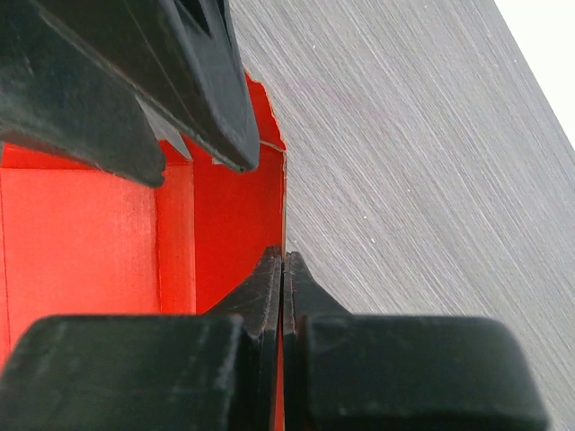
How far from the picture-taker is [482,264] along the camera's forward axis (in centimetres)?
36.3

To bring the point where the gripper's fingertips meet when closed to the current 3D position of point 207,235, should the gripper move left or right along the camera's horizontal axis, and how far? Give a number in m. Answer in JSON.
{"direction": "left", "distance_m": 0.041}

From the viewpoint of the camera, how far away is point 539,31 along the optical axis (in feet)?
1.403

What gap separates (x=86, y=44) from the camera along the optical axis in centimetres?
6.2

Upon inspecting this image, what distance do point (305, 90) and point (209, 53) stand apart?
0.717 ft

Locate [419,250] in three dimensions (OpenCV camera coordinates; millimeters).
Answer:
(122, 34, 329)

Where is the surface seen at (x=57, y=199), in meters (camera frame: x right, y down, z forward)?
(-0.128, -0.009, 0.193)

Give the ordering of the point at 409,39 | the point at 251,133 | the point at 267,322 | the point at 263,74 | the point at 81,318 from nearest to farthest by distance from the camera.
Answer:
1. the point at 81,318
2. the point at 267,322
3. the point at 251,133
4. the point at 263,74
5. the point at 409,39

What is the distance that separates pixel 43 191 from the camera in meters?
0.191

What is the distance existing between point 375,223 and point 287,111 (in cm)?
12.2

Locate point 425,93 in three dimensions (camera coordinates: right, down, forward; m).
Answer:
(0.137, -0.121, 0.350)

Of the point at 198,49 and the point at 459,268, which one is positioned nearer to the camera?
the point at 198,49

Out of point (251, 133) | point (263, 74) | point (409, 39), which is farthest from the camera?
point (409, 39)

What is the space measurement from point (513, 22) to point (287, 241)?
40.1 centimetres

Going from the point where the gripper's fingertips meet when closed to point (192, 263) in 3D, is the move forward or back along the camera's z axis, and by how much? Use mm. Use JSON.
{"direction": "forward", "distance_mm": 49}

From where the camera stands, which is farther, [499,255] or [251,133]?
[499,255]

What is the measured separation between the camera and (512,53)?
0.417m

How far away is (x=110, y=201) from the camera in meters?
0.202

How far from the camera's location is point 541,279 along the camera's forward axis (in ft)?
1.321

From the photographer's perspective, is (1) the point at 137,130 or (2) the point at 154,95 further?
(1) the point at 137,130

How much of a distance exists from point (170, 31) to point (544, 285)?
18.97 inches

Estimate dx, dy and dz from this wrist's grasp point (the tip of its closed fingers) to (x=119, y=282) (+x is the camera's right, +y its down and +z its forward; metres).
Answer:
(-0.096, 0.021, 0.055)

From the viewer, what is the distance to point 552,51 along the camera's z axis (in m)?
0.431

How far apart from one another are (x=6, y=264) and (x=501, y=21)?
529 millimetres

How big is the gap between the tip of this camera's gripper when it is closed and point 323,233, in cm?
14.2

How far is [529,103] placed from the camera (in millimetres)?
422

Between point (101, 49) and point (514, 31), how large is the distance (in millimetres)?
510
